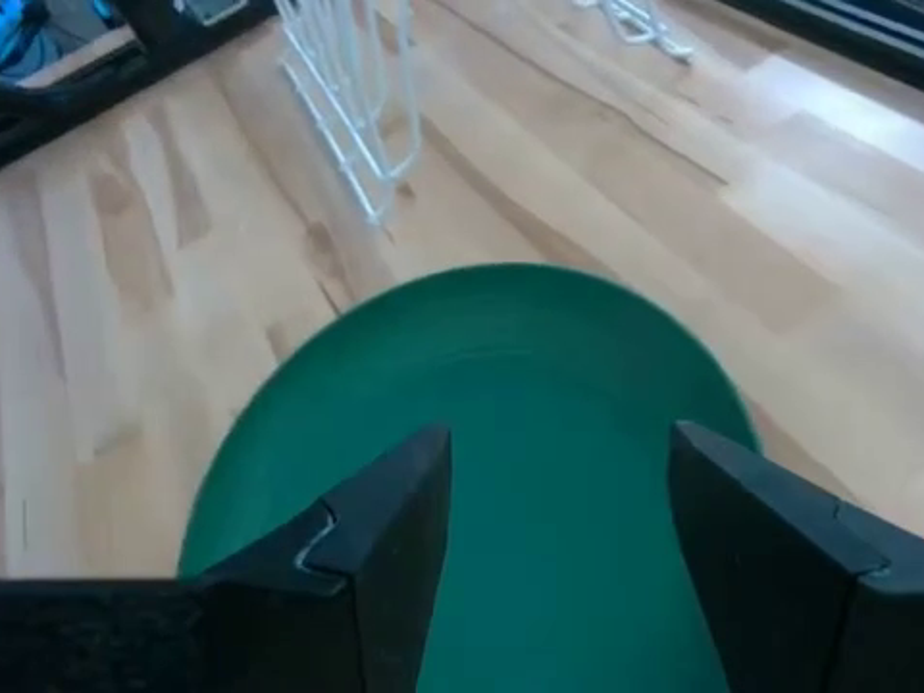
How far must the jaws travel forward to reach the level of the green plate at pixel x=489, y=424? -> 17.7cm.
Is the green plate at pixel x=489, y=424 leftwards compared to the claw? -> Yes.
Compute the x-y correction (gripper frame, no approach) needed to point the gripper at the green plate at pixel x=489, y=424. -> Left: 2.7cm, then down: 9.0cm.
